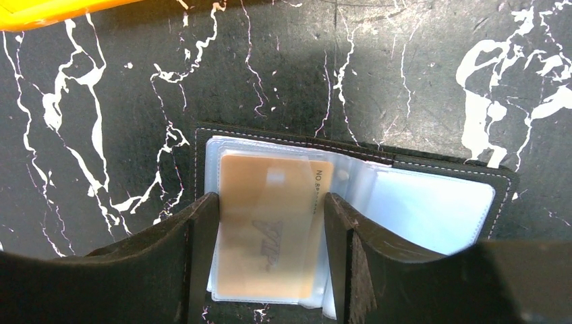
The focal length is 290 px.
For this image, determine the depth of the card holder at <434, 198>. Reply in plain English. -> Its depth is about 13.9 centimetres.
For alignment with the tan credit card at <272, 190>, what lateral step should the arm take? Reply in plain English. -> Approximately 0.1 centimetres right.
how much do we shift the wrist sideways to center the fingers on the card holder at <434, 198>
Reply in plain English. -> From here, 7.8 centimetres right.
